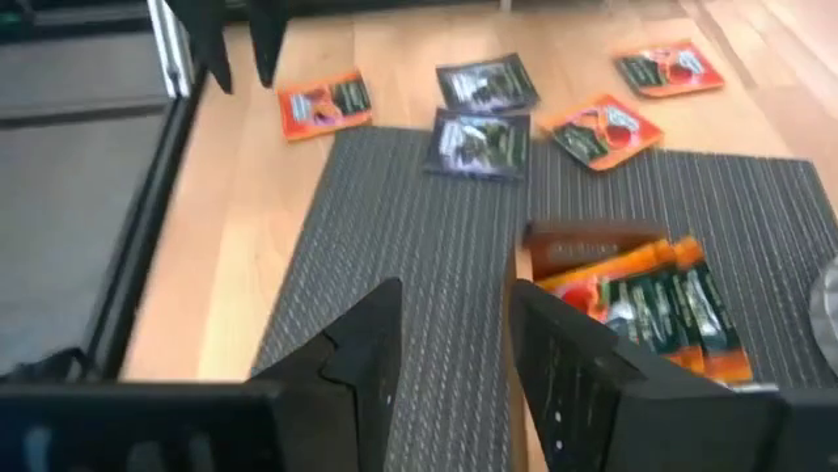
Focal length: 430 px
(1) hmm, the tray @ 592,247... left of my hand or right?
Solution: Right, as far as I can tell.
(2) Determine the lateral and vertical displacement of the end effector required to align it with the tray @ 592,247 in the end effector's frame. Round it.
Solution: You'd move 3 in right and 1 in down.
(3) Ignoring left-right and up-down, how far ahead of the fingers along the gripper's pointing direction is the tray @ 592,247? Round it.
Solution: Around 4 in to go.
